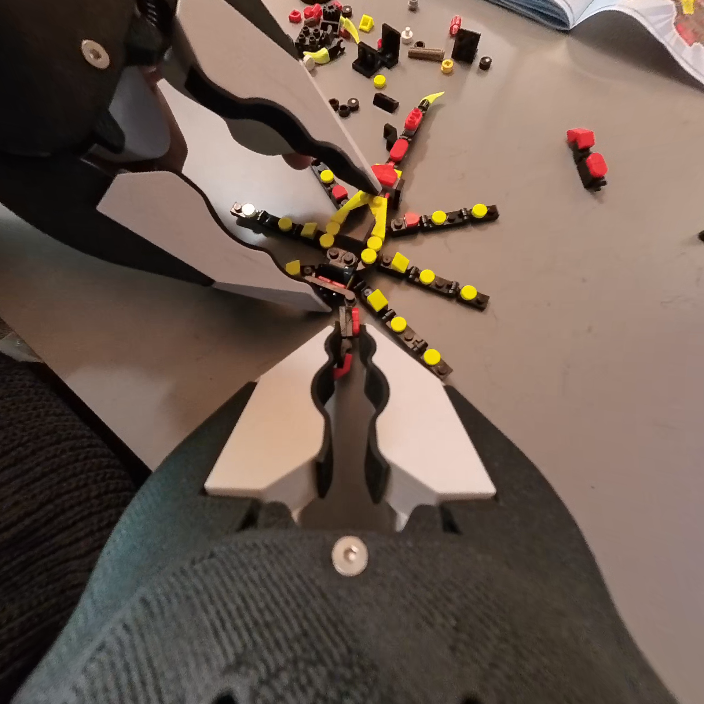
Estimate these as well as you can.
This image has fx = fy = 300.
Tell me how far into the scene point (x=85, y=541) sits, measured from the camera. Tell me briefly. Relative to the camera, point (x=85, y=541) sits at a depth of 12.4 cm.
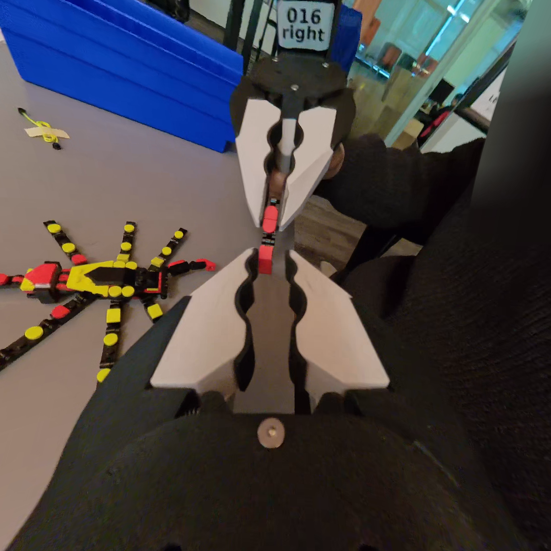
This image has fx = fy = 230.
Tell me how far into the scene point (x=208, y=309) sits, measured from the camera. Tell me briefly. Relative to the camera, point (x=208, y=309) sits at a depth of 8.9 cm.
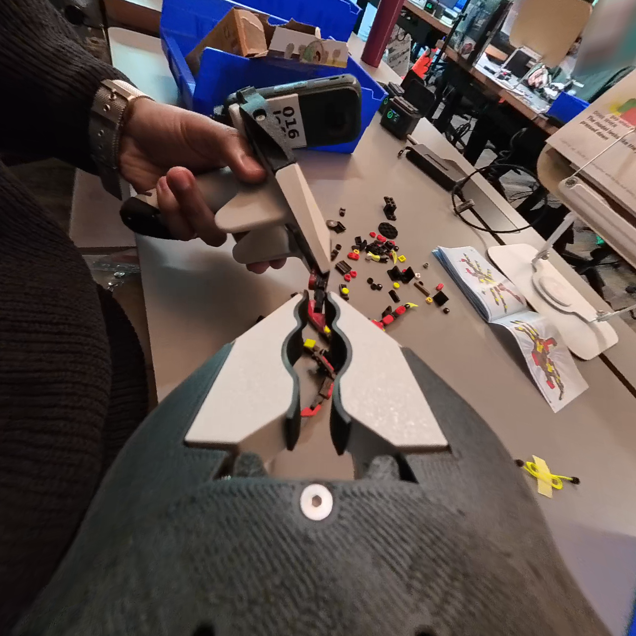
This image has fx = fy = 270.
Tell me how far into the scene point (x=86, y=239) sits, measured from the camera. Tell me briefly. Relative to the camera, point (x=86, y=239) sits at a depth of 64.6 cm.
